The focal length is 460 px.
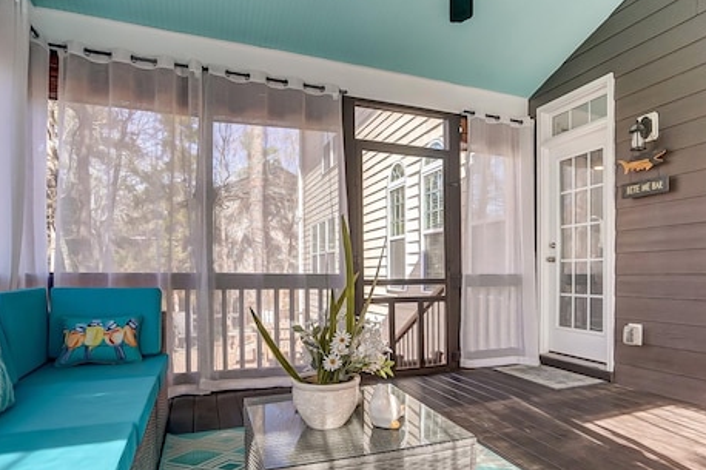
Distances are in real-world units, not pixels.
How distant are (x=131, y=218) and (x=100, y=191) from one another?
24 cm

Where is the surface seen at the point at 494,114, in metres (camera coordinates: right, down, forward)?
(1.36, -1.14, 4.29)

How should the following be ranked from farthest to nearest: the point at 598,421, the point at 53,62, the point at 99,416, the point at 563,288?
1. the point at 563,288
2. the point at 53,62
3. the point at 598,421
4. the point at 99,416

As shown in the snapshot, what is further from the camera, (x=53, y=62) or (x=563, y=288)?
(x=563, y=288)

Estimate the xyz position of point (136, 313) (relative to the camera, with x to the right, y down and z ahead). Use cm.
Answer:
(-122, 46, 275)

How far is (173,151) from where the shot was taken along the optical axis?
337cm

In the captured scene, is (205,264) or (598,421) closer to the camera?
(598,421)

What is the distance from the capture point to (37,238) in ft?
9.97

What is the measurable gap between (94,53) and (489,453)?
3.48 m

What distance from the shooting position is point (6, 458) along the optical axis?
130 cm

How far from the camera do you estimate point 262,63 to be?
3.72 meters

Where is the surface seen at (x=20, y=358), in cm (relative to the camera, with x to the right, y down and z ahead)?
(-148, 56, 221)

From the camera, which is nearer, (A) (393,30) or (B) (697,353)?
(B) (697,353)

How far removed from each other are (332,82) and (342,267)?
154 cm

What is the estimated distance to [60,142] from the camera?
316cm

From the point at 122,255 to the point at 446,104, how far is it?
9.56 ft

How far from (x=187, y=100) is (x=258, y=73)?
1.82 feet

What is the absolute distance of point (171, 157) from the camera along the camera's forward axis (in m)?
3.36

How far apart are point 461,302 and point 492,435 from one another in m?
1.75

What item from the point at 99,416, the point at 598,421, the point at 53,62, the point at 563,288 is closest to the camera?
the point at 99,416

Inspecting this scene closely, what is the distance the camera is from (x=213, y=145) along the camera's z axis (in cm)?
348

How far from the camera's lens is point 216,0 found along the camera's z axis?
325 centimetres

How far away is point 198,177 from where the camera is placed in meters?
3.42
